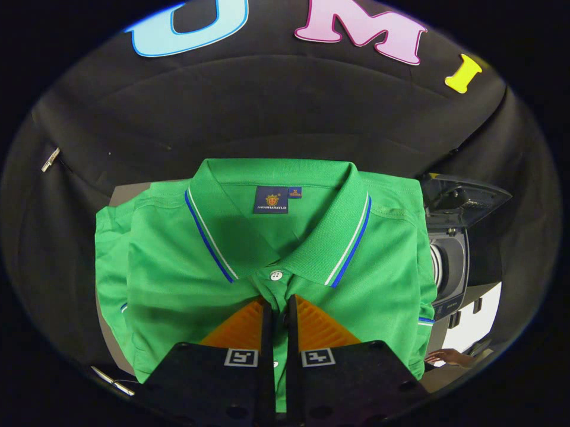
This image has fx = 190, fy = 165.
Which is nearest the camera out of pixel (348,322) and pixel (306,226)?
pixel (348,322)
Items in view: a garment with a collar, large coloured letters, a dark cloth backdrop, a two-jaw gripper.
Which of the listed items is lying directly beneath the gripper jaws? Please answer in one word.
Garment
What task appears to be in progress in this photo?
Handling or folding clothing
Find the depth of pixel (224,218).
6.3 inches
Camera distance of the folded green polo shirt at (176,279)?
5.4 inches
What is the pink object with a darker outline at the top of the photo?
It is a decorative letter M.
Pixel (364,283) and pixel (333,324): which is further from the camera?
pixel (364,283)
